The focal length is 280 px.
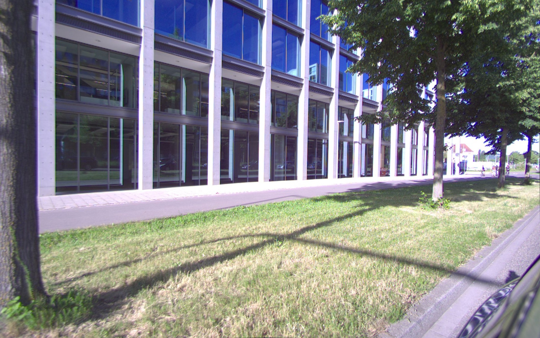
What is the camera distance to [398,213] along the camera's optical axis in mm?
7626

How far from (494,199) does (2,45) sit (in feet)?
44.2

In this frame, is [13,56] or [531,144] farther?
[531,144]

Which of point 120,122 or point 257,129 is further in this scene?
point 257,129

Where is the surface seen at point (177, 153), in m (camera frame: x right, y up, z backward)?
(-5.15, 0.66, -16.16)

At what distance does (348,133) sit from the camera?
27529mm

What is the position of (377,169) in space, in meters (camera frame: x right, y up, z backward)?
(11.09, -0.31, -27.95)

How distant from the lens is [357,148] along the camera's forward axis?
1002 inches

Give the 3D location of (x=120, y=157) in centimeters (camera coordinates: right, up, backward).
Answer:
(-748, 43, -1432)

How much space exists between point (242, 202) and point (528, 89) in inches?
612

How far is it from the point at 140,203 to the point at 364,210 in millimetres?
7249

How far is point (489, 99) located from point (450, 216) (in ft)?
34.7

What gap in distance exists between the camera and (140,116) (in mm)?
13275

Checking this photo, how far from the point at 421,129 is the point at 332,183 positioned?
2385cm

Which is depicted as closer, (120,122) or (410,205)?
(410,205)

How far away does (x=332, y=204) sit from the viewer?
926 centimetres

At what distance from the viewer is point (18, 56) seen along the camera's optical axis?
2088 mm

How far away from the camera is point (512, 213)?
7.54 metres

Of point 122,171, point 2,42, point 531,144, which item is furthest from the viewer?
point 531,144

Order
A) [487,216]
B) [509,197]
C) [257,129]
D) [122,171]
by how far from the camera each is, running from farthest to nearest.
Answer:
1. [257,129]
2. [122,171]
3. [509,197]
4. [487,216]

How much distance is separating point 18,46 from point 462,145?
5488 centimetres

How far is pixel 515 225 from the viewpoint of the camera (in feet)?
20.4

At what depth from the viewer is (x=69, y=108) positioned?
41.7ft
